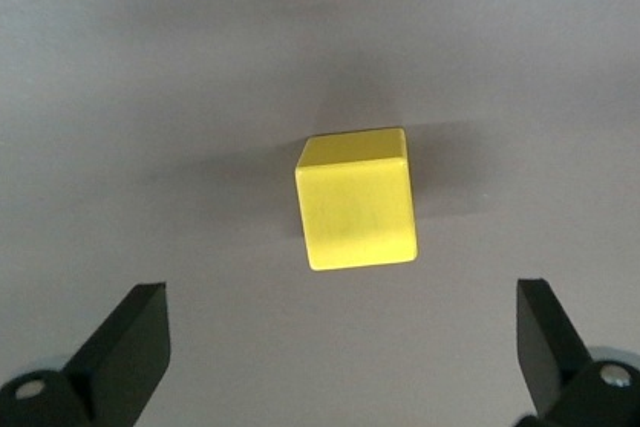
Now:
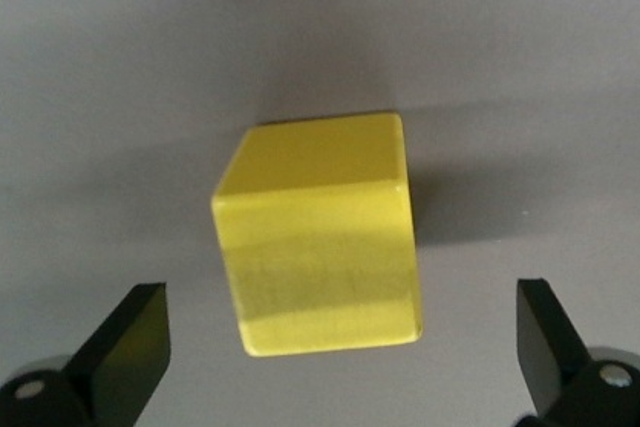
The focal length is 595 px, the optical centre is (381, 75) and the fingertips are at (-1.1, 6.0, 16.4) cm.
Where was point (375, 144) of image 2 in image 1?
[389, 142]
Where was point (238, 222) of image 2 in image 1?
[309, 182]
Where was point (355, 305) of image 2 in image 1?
[377, 235]
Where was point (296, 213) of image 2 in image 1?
[342, 177]
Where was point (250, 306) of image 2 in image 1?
[314, 236]
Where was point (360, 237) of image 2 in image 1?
[380, 192]
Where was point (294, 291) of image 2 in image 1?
[341, 225]
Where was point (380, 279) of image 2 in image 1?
[392, 218]
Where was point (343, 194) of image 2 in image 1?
[370, 165]
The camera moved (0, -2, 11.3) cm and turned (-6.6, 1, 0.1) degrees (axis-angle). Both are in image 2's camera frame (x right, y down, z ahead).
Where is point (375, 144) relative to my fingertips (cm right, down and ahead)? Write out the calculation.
Match in image 1: (389, 142)
Lens distortion: small
Corrected for the turn = (389, 142) rotated by (6.6, -1, -0.1) degrees = (379, 73)
Disparity in y = 73 - 144 = -71 px
Pixels from centre = 73 - 75 = -2 px
Depth = (focal length * move down - pixels from centre * move ahead) / disparity = (595 * (-2) - (-2) * 11.3) / (-71) = (-1190 - (-22.6)) / (-71) = -1167.4 / (-71) = 16.4 cm
Right of the camera = (x - centre x) * depth / focal length = (375 - 381) * 16.4 / 595 = -0.2 cm
Down from the camera = (y - centre y) * depth / focal length = (144 - 75) * 16.4 / 595 = 1.9 cm
From the fingertips = (right, down, depth) - fingertips = (-0.2, 1.9, 16.4) - (-1.1, 6.0, 16.4) = (0.9, -4.1, 0.0) cm
Is that point where the fingertips would close? no
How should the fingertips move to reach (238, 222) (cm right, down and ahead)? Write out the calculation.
Match in image 1: (309, 182)
Lens distortion: small
Corrected for the turn = (309, 182) rotated by (6.6, -1, -0.1) degrees = (300, 113)
Disparity in y = 113 - 222 = -109 px
Pixels from centre = 113 - 75 = 38 px
Depth = (focal length * move down - pixels from centre * move ahead) / disparity = (595 * (-2) - 38 * 11.3) / (-109) = (-1190 - 429.4) / (-109) = -1619.4 / (-109) = 14.9 cm
Right of the camera = (x - centre x) * depth / focal length = (238 - 381) * 14.9 / 595 = -3.6 cm
Down from the camera = (y - centre y) * depth / focal length = (222 - 75) * 14.9 / 595 = 3.7 cm
From the fingertips = (right, down, depth) - fingertips = (-3.6, 3.7, 14.9) - (-1.1, 6.0, 16.4) = (-2.5, -2.3, -1.5) cm
Is that point where the fingertips would close? no
